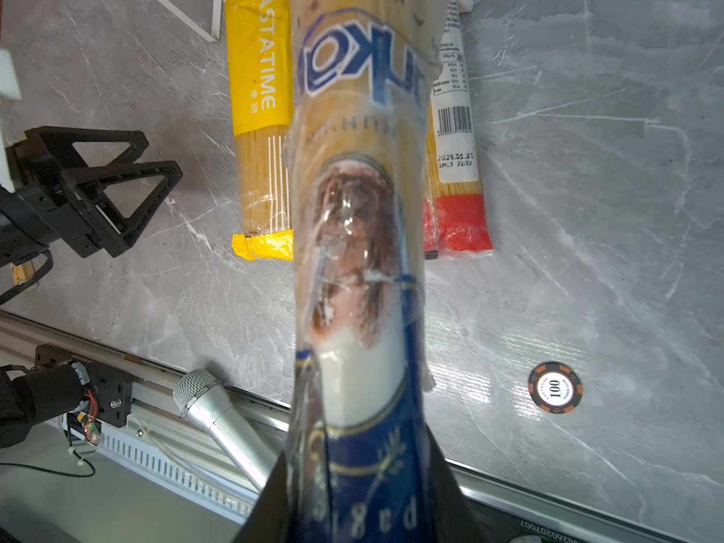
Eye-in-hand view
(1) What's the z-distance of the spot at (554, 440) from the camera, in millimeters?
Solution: Around 259 millimeters.
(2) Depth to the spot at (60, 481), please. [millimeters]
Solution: Depth: 495 millimeters.
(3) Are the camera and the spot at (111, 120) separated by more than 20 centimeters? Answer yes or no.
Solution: yes
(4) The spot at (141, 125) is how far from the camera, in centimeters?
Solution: Around 41.1 centimeters.
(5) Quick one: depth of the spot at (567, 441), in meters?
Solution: The spot at (567, 441) sits about 0.256 meters away.
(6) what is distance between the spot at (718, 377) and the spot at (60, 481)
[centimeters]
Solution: Looks like 82.1 centimeters.
